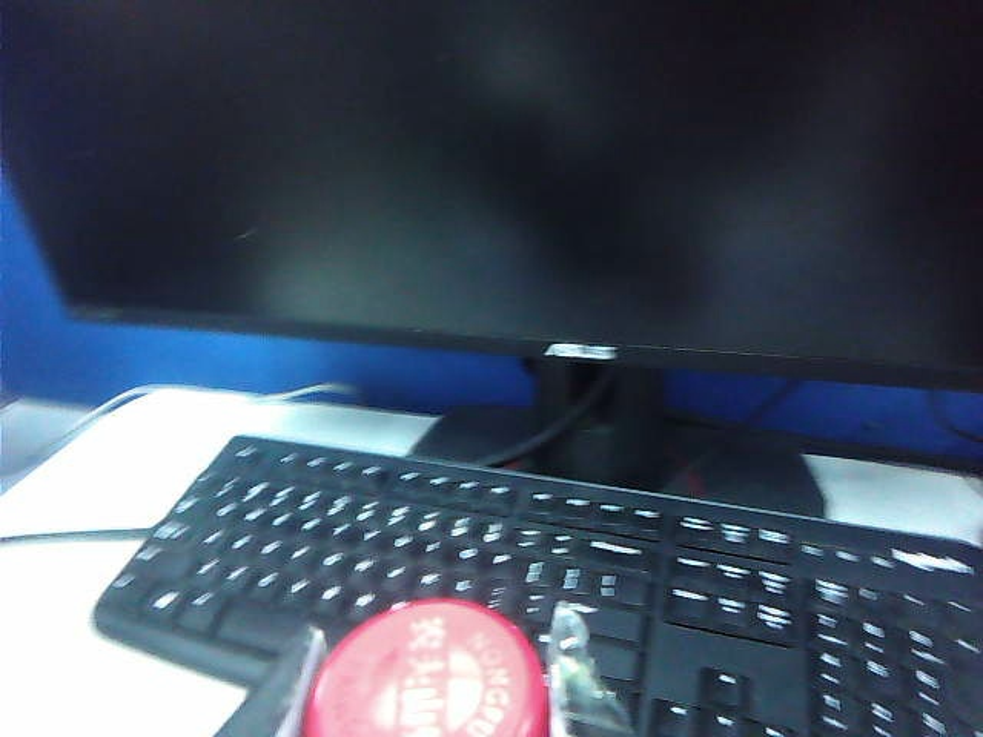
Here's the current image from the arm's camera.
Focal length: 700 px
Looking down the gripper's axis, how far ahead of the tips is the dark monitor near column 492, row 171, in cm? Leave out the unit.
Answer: 23.4
